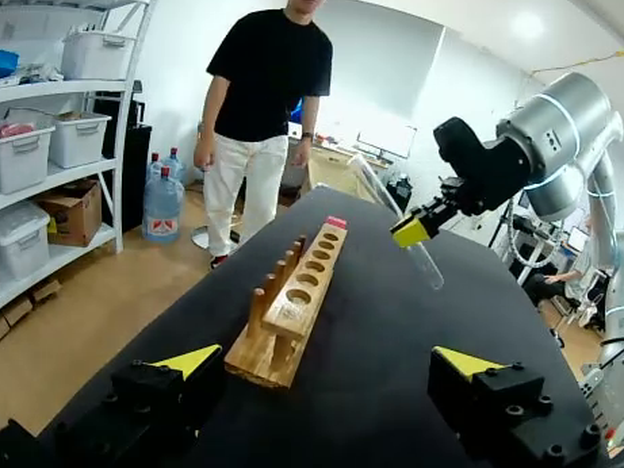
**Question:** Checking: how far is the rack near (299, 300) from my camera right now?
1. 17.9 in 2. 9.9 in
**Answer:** 2

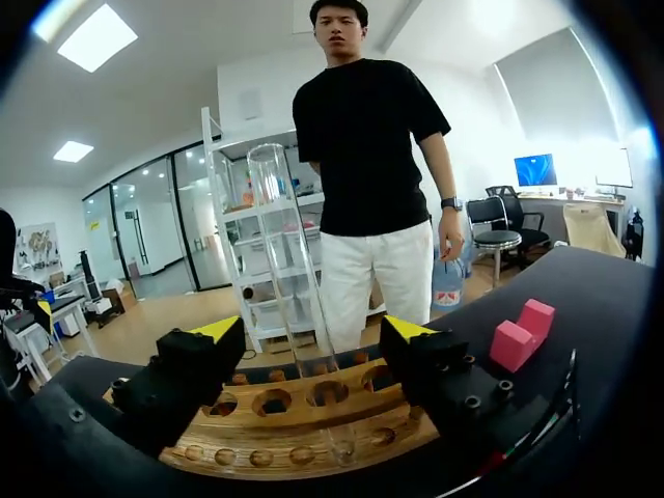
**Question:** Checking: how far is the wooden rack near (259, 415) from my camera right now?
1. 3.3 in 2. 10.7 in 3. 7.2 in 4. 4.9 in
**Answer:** 1

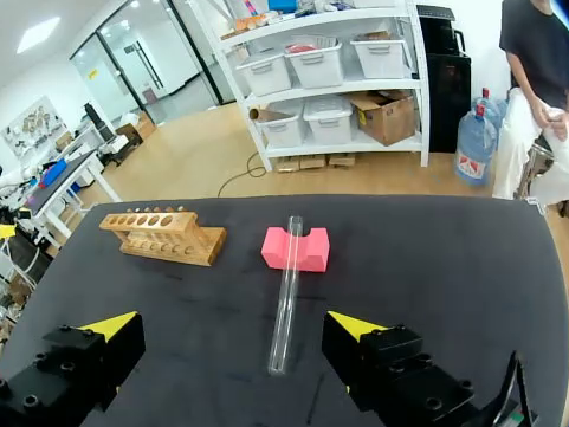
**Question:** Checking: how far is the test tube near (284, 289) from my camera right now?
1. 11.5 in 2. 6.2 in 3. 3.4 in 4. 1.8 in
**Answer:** 1

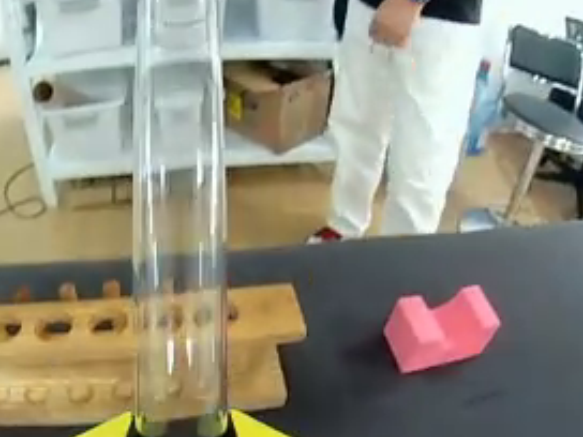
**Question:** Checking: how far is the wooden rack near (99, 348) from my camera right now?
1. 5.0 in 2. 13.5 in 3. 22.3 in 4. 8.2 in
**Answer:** 4

